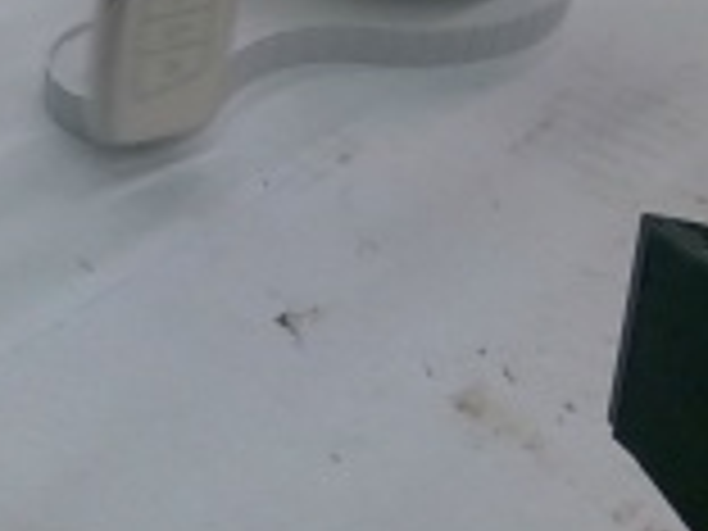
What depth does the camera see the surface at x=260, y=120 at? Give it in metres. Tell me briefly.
The distance from the camera to the surface at x=260, y=120 is 0.329 m.
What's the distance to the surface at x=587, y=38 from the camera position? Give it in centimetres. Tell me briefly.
The range from the camera to the surface at x=587, y=38 is 39.9 cm.
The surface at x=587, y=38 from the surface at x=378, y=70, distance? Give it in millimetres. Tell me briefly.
The Euclidean distance from the surface at x=587, y=38 to the surface at x=378, y=70 measures 90 mm.
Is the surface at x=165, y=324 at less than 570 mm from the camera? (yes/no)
yes
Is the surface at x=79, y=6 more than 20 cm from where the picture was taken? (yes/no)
yes
